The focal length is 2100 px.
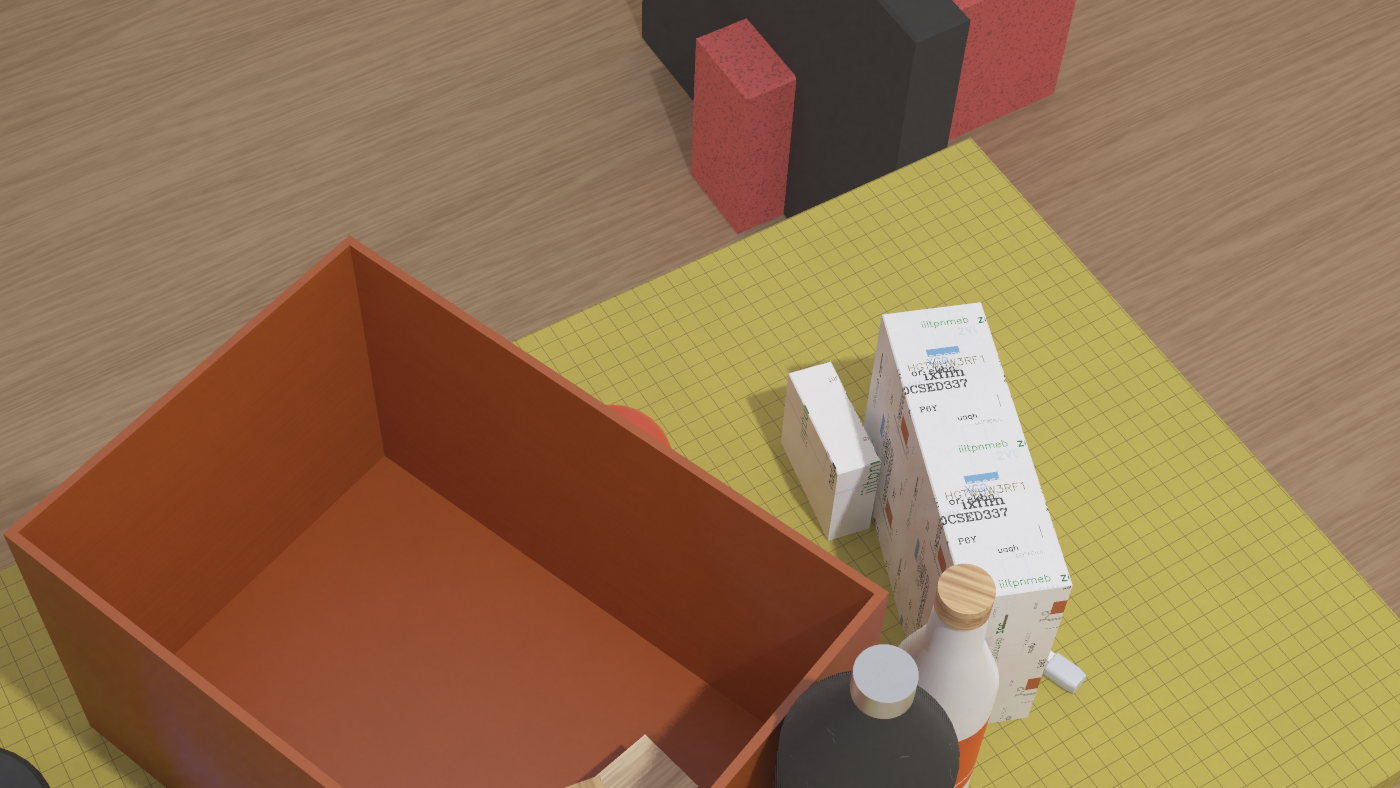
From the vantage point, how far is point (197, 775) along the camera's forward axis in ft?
3.849

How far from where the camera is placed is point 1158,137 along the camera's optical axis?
2.833 meters

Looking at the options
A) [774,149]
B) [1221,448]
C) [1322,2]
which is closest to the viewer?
[1221,448]

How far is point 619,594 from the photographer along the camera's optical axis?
1.292m

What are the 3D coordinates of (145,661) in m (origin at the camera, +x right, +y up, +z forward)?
(-0.284, -0.137, 1.077)

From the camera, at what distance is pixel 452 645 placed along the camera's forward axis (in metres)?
1.306

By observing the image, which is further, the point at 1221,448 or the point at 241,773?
the point at 1221,448

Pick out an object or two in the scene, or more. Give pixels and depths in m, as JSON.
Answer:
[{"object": "box", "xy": [963, 489], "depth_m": 1.196}]

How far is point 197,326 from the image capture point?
102.36 inches

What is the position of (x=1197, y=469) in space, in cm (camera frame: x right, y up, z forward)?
(33.2, -5.0, 140.3)

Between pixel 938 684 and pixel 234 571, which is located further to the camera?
pixel 234 571

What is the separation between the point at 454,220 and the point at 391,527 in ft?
4.582

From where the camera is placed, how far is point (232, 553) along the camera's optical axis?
1289 millimetres

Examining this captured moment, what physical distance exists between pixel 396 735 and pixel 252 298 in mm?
1447

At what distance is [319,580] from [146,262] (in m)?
1.432

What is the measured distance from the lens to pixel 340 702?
1281 millimetres

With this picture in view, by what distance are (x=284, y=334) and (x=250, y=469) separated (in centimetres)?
9.8

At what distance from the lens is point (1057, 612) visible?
1.185 metres
